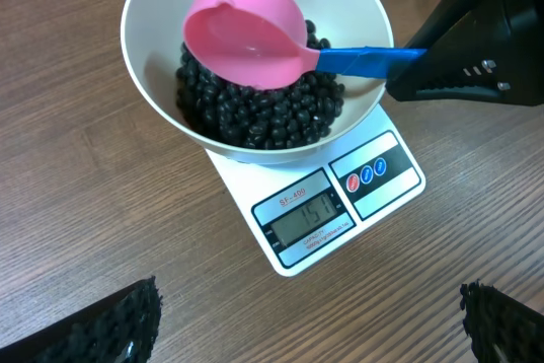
> As seen by the hand camera, should the hand move up or down to line up on the pink scoop @ (248, 43)?
Up
> As seen by the hand camera, should the hand move up or down to line up on the white bowl @ (147, 86)?
Up
> Quick sanity check: is the scale @ (334, 198) closer than 10 inches to the end effector tips? Reply YES or NO.
YES
